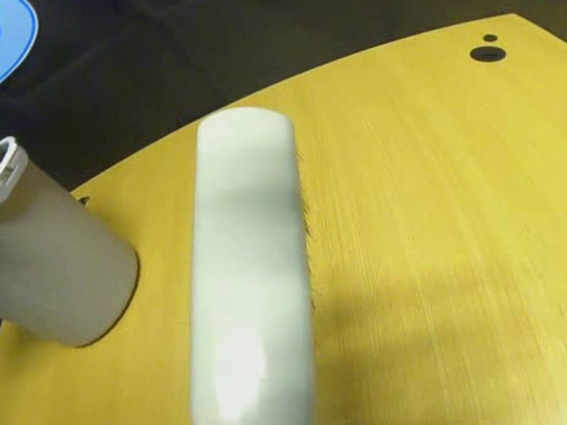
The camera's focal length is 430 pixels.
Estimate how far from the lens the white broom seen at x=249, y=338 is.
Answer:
The white broom seen at x=249, y=338 appears at a camera distance of 10 centimetres.
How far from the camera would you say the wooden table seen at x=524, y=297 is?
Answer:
The wooden table seen at x=524, y=297 lies at roughly 28 centimetres from the camera.
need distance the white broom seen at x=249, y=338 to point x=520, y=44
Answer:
The segment joining the white broom seen at x=249, y=338 and point x=520, y=44 has a length of 64 centimetres.
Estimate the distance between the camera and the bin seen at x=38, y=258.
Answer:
Relative to the camera, the bin seen at x=38, y=258 sits at a depth of 39 centimetres.
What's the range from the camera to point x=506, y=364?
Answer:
Relative to the camera, point x=506, y=364 sits at a depth of 25 centimetres.
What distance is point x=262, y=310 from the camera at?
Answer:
The depth of point x=262, y=310 is 10 centimetres.
